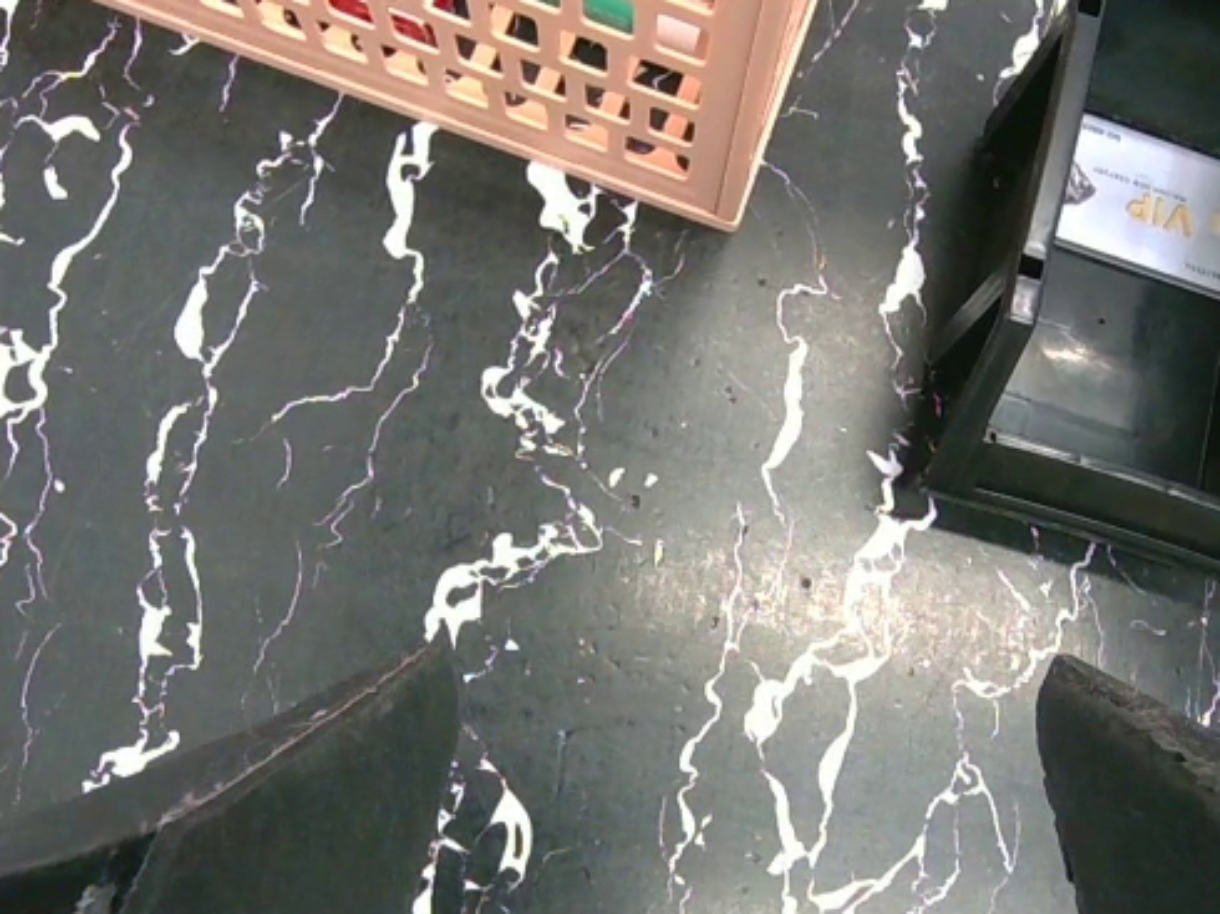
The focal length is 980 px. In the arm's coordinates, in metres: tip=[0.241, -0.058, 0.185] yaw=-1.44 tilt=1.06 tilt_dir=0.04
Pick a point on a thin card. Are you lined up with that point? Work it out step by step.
Thin card: at (1159, 207)
Where the gripper would land, going straight down: (666, 700)
Error right in the picture ≈ 0.180 m
Error up in the picture ≈ 0.185 m
Picture right, in the arm's axes = (cos(yaw), sin(yaw)) = (cos(-1.44), sin(-1.44)) = (0.130, -0.991)
Picture up, in the arm's axes = (-sin(yaw), cos(yaw)) = (0.991, 0.130)
Move = error right · picture right + error up · picture up = 0.180 · (0.130, -0.991) + 0.185 · (0.991, 0.130) = (0.207, -0.154) m
New position = tip + move = (0.241, -0.058) + (0.207, -0.154) = (0.448, -0.212) m
Distance to move = √(0.207² + (-0.154)²) = 0.258 m
Lined up (within 0.02 m)? 0.258 ≥ 0.02, so no
